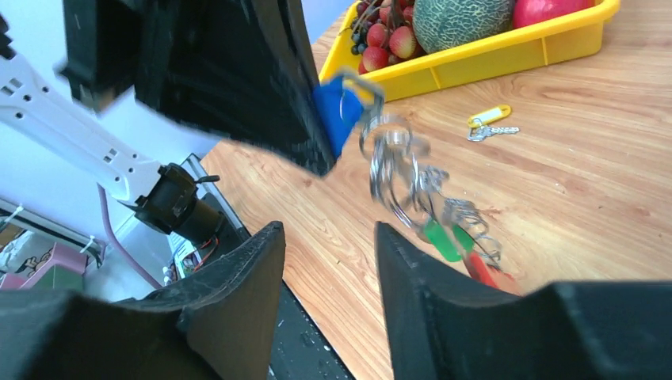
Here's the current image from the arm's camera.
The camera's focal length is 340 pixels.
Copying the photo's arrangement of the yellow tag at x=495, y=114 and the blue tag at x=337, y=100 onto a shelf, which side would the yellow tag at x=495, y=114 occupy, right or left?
right

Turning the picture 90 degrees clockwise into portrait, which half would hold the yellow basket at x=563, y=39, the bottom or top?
bottom

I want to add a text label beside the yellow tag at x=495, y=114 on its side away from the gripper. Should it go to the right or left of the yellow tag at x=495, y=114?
right

